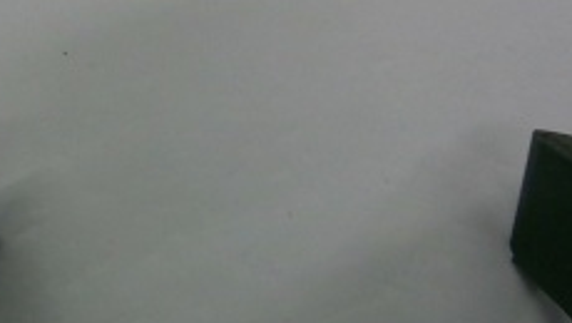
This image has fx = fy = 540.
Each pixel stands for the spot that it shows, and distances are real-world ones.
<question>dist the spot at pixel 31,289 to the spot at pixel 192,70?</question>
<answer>5.3 cm</answer>
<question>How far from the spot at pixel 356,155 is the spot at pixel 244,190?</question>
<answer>2.4 cm</answer>
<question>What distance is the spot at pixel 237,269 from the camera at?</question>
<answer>10.0 cm</answer>
